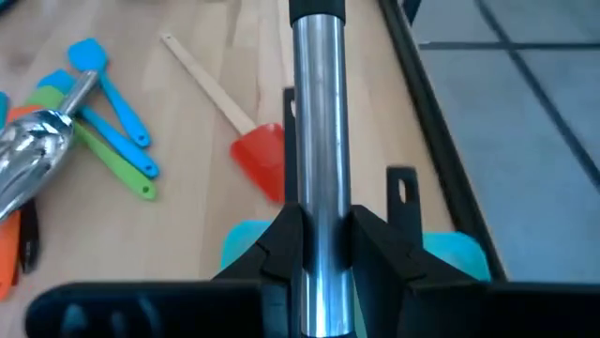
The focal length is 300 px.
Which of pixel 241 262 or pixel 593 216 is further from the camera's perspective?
pixel 593 216

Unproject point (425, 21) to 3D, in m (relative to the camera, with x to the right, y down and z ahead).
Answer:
(0.790, -0.913, 1.888)

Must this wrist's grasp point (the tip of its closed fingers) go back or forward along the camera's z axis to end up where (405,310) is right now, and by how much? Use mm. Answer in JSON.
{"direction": "back", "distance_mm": 48}

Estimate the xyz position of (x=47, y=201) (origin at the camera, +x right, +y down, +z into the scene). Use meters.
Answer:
(-0.240, 0.032, 0.287)

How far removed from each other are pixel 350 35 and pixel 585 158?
1.575 m

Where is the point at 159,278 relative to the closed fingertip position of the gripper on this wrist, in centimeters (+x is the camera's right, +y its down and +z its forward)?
(-12.9, 7.6, 14.8)

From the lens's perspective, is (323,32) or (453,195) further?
(453,195)

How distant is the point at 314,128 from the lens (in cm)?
10.2

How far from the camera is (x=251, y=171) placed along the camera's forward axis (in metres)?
0.308

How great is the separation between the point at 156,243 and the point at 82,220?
0.248ft

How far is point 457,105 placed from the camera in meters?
1.526

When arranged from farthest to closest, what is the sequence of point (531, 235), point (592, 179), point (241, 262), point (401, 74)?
point (592, 179), point (531, 235), point (401, 74), point (241, 262)

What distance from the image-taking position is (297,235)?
0.080 meters

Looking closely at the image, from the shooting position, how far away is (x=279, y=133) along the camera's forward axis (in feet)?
1.094

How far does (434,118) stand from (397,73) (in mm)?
89

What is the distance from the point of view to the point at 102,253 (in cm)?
26.5

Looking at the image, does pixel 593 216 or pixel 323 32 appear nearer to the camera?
pixel 323 32

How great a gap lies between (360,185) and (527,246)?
120.8cm

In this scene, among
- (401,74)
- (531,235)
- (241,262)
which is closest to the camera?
(241,262)

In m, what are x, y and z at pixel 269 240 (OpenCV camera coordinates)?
(-0.007, 0.018, 0.076)

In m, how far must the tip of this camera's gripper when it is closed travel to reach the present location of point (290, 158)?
0.115

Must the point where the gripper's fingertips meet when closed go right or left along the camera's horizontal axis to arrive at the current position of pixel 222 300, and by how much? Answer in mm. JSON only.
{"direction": "left", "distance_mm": 19}

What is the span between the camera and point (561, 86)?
5.366 feet

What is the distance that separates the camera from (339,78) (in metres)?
0.104

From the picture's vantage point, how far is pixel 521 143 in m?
1.418

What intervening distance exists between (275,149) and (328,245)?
22.9 cm

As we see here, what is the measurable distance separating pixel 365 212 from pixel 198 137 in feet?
0.903
